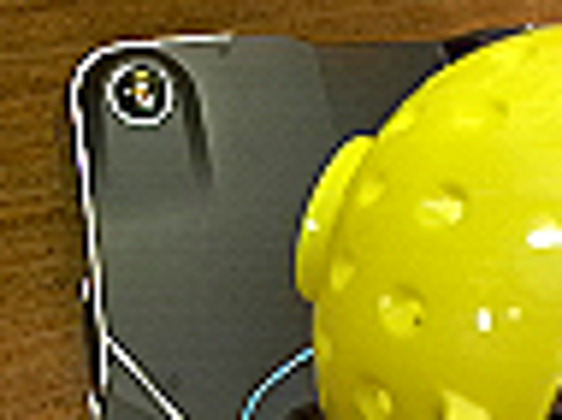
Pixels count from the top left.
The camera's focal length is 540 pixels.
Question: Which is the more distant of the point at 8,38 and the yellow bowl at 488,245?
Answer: the point at 8,38

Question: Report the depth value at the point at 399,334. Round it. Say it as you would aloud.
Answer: twelve centimetres

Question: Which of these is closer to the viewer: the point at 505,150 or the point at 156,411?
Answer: the point at 505,150

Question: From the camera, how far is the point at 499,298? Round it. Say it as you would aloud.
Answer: eleven centimetres

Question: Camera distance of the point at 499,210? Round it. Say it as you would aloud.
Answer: eleven centimetres

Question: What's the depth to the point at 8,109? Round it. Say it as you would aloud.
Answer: seventy centimetres

